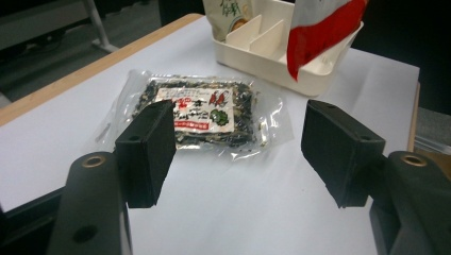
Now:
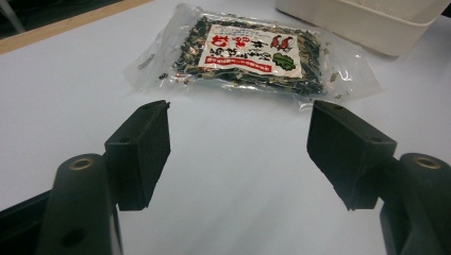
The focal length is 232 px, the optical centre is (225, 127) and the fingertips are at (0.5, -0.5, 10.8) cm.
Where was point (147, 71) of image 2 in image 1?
[103, 143]
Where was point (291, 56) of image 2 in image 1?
[226, 111]
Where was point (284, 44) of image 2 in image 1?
[221, 99]
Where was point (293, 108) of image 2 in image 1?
[227, 160]
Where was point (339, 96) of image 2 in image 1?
[265, 143]
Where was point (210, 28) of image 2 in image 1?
[157, 92]
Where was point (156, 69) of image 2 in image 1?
[111, 140]
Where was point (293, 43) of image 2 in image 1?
[228, 96]
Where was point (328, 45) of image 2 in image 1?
[258, 94]
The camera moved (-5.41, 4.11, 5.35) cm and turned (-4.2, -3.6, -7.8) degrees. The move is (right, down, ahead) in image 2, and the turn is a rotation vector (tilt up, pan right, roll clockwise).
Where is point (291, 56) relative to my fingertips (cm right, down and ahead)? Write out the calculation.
In image 1: (226, 111)
Lens distortion: small
Corrected for the turn = (226, 111) rotated by (4.2, 3.6, 7.8) degrees = (244, 95)
Shift in x = 244 - 291 = -47 px
Pixels from centre = 244 - 225 = 19 px
Depth = (focal length × move right - pixels from centre × move ahead) / shift = (232 × (-5.41) - 19 × 5.35) / (-47) = (-1255.12 - 101.65) / (-47) = -1356.77 / (-47) = 28.9 cm
Right of the camera = (x - centre x) × depth / focal length = (291 - 225) × 28.9 / 232 = 8.2 cm
Down from the camera = (y - centre y) × depth / focal length = (56 - 127) × 28.9 / 232 = -8.8 cm
From the fingertips = (right, down, depth) - fingertips = (8.2, -8.8, 28.9) - (0.5, -0.5, 10.8) = (7.7, -8.3, 18.1) cm
Between the fingers? no
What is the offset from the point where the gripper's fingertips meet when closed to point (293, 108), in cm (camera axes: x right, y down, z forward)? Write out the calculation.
In image 1: (227, 160)
Lens distortion: small
Corrected for the turn = (227, 160) rotated by (4.2, 3.6, 7.8) degrees = (238, 144)
Shift in x = 238 - 293 = -55 px
Pixels from centre = 238 - 225 = 13 px
Depth = (focal length × move right - pixels from centre × move ahead) / shift = (232 × (-5.41) - 13 × 5.35) / (-55) = (-1255.12 - 69.55) / (-55) = -1324.67 / (-55) = 24.1 cm
Right of the camera = (x - centre x) × depth / focal length = (293 - 225) × 24.1 / 232 = 7.1 cm
Down from the camera = (y - centre y) × depth / focal length = (108 - 127) × 24.1 / 232 = -2.0 cm
From the fingertips = (right, down, depth) - fingertips = (7.1, -2.0, 24.1) - (0.5, -0.5, 10.8) = (6.6, -1.5, 13.3) cm
Between the fingers? no
